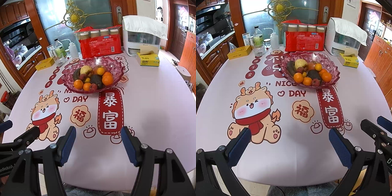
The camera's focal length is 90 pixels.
Distance of the dark avocado near x=314, y=75 from the lens in millimeters? Just the number. 370
When you look at this picture and think about how far things are from the camera, which would you say is nearer, the rough yellow-green pear near x=300, y=64 or the yellow tin near x=239, y=52? rough yellow-green pear
Tell me if the orange-red fruit near x=312, y=65 is nearer to the camera than 960 mm. Reply YES or NO. YES.
How much distance separates the camera from the yellow tissue box near x=348, y=59 in millimeters? Just the number. 496
Of the dark elongated fruit near x=291, y=68 and the white squeeze bottle near x=274, y=41, which lies nearer to the camera? dark elongated fruit
